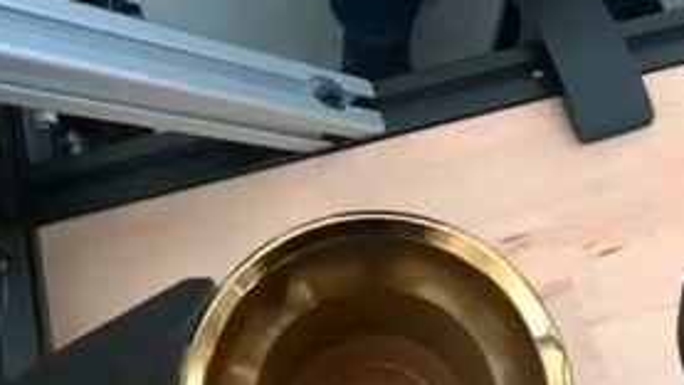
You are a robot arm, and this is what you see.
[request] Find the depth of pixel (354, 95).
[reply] About 253 mm.
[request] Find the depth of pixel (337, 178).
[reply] About 246 mm.
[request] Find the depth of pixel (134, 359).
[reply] About 80 mm.
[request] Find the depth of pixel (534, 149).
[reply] About 247 mm.
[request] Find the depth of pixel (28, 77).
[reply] About 189 mm.
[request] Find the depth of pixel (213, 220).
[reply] About 243 mm.
